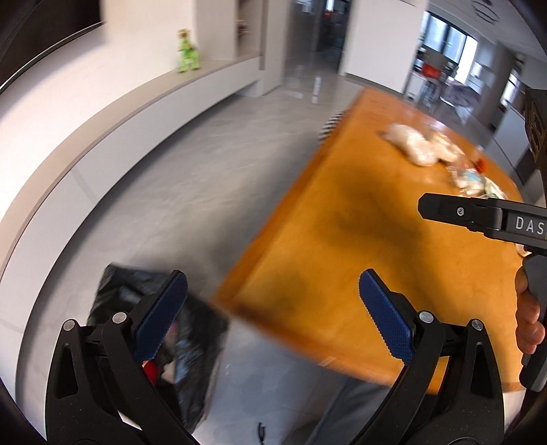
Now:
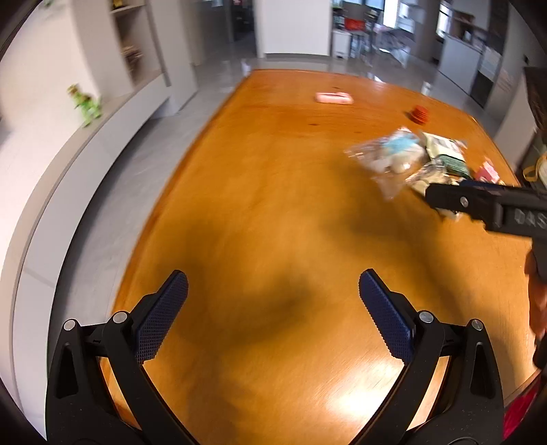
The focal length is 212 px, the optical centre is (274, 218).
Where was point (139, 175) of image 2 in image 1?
[214, 137]
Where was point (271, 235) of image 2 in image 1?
[410, 196]
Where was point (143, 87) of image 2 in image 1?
[244, 60]
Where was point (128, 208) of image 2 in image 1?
[197, 161]
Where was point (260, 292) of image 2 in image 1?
[408, 225]
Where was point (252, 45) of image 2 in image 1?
[335, 60]
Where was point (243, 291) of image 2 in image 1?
[399, 221]
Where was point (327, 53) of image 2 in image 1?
[401, 91]
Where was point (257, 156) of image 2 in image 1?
[392, 149]
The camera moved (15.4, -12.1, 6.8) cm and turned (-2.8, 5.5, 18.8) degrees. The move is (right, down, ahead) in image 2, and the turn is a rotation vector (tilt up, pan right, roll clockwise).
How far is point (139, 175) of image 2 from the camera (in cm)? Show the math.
Match in image 1: (214, 137)
Lens distortion: too large to triangulate
Depth ≈ 93.5 cm
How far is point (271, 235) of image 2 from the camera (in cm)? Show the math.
Match in image 1: (410, 196)
Lens distortion: too large to triangulate
Depth ≈ 20.9 cm
